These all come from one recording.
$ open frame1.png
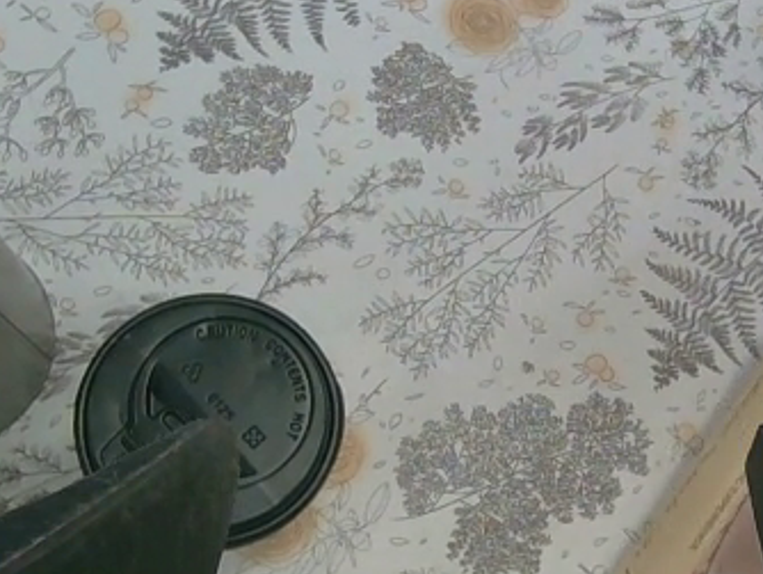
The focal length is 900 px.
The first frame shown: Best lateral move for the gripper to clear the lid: right.
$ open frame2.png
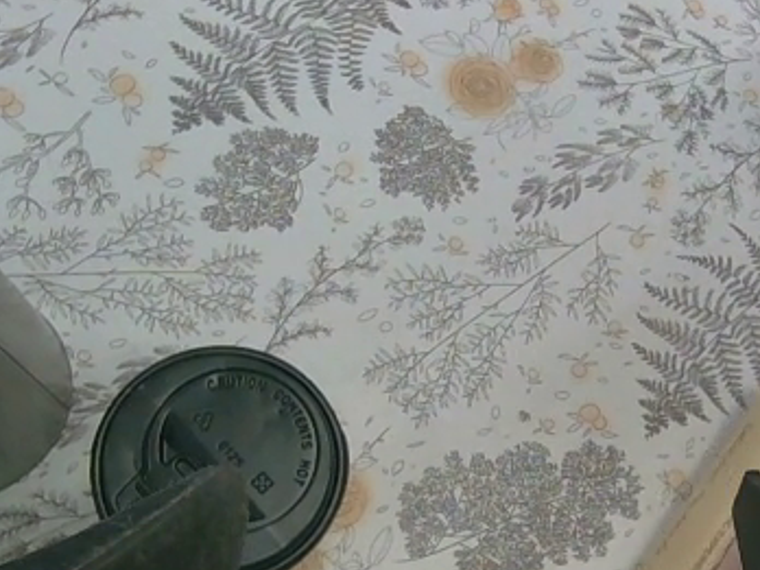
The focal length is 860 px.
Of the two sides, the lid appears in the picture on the left.
